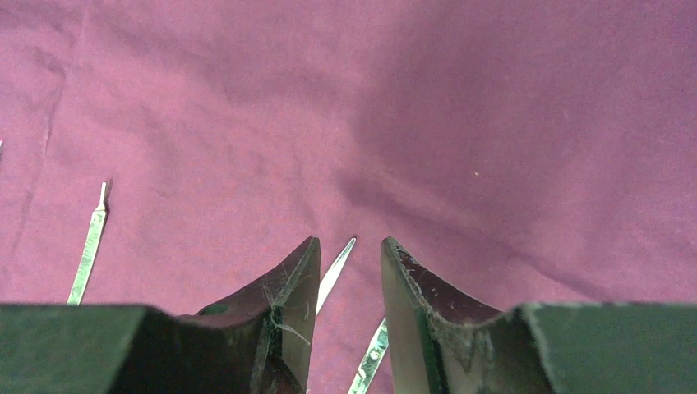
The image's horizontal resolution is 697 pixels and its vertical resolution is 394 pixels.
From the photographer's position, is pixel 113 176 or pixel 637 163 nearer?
pixel 637 163

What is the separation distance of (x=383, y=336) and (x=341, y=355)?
0.105ft

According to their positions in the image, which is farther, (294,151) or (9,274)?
(9,274)

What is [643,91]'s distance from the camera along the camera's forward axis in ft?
0.646

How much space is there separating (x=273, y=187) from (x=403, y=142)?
8.7 cm

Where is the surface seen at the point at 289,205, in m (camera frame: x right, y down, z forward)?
(-0.040, 0.003, 0.229)

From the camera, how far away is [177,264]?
0.796ft

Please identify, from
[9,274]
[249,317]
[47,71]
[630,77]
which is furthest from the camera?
[9,274]

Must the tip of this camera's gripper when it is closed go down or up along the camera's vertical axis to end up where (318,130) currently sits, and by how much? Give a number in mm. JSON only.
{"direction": "up", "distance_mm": 62}

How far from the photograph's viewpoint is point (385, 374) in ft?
0.776

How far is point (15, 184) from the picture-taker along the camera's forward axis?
0.815 feet

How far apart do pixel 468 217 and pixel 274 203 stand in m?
0.122

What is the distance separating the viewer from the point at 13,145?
0.244 meters

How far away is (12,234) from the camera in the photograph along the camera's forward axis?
254 mm

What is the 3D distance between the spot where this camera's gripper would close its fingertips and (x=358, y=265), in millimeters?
83

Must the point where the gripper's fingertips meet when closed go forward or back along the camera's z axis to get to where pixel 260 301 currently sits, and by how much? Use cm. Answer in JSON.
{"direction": "back", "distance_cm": 6.9}

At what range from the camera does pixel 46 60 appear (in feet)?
0.766

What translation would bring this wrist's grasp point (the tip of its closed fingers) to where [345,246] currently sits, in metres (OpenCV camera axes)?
(-0.003, 0.011, 0.078)

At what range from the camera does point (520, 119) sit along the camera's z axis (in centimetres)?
20.6

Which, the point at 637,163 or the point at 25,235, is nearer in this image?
the point at 637,163

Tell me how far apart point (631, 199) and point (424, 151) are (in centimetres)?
12.3

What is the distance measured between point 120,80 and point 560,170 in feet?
0.922

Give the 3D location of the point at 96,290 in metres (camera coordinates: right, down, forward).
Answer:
(-0.183, 0.064, 0.252)

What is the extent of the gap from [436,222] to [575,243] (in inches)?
3.30

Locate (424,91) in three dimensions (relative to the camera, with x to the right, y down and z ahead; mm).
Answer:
(43, -65, 210)

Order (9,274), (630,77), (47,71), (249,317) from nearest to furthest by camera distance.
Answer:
1. (249,317)
2. (630,77)
3. (47,71)
4. (9,274)

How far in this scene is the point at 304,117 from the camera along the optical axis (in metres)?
0.220
